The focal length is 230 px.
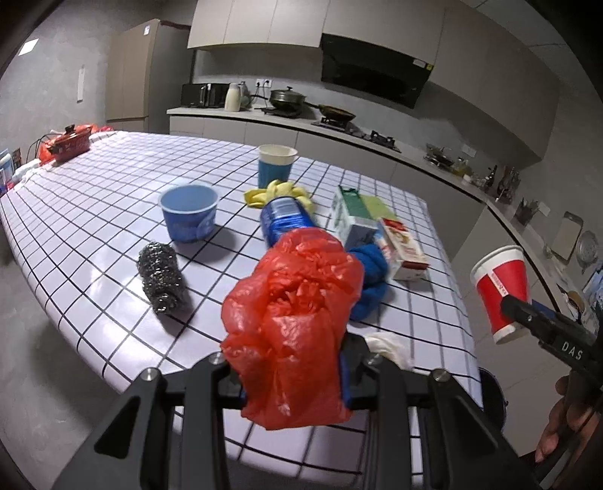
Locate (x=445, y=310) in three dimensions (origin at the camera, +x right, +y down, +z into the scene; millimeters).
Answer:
(214, 74, 268)

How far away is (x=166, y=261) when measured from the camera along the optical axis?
0.646ft

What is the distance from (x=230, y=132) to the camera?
1643 millimetres

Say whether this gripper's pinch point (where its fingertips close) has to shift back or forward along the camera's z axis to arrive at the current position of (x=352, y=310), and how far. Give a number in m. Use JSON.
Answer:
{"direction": "forward", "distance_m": 0.095}

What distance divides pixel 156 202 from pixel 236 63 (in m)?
2.297

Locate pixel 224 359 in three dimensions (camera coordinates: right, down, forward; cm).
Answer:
(-2.6, 3.8, 7.8)

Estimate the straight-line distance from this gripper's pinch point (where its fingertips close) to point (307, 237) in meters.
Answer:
0.047

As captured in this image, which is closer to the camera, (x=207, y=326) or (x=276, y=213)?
(x=207, y=326)

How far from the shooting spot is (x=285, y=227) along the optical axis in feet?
0.798

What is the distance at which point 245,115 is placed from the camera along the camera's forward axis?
5.016 feet

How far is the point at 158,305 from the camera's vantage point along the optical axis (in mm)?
176

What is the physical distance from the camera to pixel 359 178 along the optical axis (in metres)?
0.588

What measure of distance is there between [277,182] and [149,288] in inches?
9.99

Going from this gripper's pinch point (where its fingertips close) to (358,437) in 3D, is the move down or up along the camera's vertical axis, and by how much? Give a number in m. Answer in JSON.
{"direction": "down", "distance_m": 0.112}

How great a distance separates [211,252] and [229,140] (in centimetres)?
176.8

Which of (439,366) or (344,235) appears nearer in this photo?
(439,366)

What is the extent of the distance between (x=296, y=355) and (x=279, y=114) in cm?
194.8

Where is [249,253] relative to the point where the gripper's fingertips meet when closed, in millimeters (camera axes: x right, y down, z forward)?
(-54, -40, 153)

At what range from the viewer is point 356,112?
1740 mm

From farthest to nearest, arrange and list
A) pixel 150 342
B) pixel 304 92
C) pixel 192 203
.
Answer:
pixel 304 92 → pixel 192 203 → pixel 150 342

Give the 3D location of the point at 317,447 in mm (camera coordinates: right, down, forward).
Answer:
(18, 145, 132)

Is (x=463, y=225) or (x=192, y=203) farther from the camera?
(x=463, y=225)

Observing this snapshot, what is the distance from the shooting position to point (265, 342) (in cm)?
8.6

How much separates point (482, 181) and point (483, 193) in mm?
174

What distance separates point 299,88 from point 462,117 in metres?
1.562

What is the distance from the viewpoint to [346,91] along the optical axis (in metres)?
1.633

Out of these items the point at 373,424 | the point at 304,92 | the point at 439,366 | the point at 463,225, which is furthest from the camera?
the point at 304,92
